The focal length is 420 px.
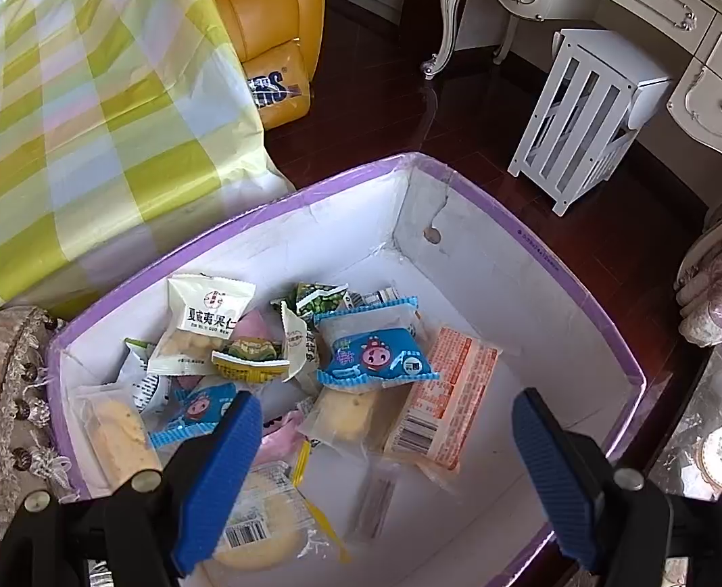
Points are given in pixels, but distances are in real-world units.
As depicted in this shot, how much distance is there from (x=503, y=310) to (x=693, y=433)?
78.9cm

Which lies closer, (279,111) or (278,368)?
(278,368)

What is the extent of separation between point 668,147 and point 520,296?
1477mm

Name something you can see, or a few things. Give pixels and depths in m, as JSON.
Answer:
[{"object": "purple-rimmed box", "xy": [581, 297], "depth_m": 0.254}, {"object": "snack packets", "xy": [370, 360], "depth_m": 0.269}]

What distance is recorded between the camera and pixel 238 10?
81.4cm

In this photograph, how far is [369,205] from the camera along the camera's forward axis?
1.069ft

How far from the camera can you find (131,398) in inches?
9.55

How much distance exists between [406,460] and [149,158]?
10.80 inches

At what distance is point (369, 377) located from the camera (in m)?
0.27

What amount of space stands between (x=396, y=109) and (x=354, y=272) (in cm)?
111.3

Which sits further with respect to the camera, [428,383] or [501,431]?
[501,431]

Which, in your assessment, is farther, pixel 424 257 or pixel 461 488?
pixel 424 257

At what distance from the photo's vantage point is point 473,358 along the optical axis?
0.28m

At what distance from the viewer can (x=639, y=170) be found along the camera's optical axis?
1.30 metres

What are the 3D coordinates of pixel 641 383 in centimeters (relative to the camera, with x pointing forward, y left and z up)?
(21.9, -17.8, -5.9)

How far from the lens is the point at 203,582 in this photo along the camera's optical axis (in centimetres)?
21.8

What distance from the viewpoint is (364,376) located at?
0.877 ft

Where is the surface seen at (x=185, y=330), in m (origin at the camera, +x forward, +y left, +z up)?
(0.262, 0.118, -0.025)
